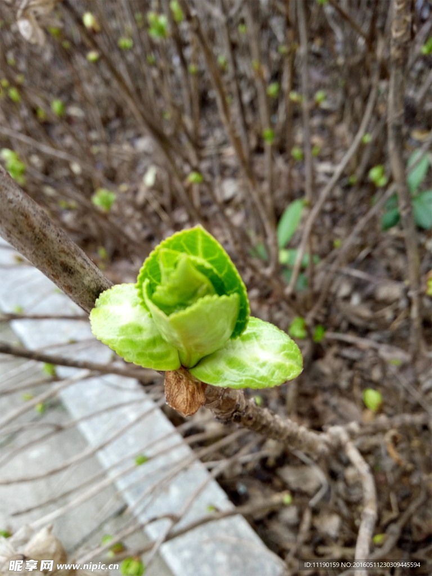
Tell me the distance from the camera to the brown dead leaf near column 184, row 391. In meters, please. Answer in a sentence.
Answer:
I'd estimate 0.119 meters.
Report the depth value at the surface at column 138, row 355. In meters, please. Answer in a sentence.
Answer:
The depth is 0.114 meters.
Between the surface at column 143, row 289 and the green sprout near column 193, row 319, what's the distance (meters)? Tell me briefly.
Answer:
Looks like 0.012 meters.
What's the depth to the green sprout near column 193, row 319 (meters)? Answer in a sentence.
Answer:
That's 0.104 meters.
What distance separates the surface at column 111, row 321 from the camera (meters)? Answer in a sentence.
Answer:
The depth is 0.114 meters.
Looking at this photo, what's the depth of the surface at column 2, row 194 (meters)? Tell me briefly.
Answer:
Looks like 0.100 meters.
Give me the direct distance from the brown dead leaf near column 184, row 391 to the surface at column 2, row 194. In meters, please. Tell me briefly.
Answer:
roughly 0.050 meters
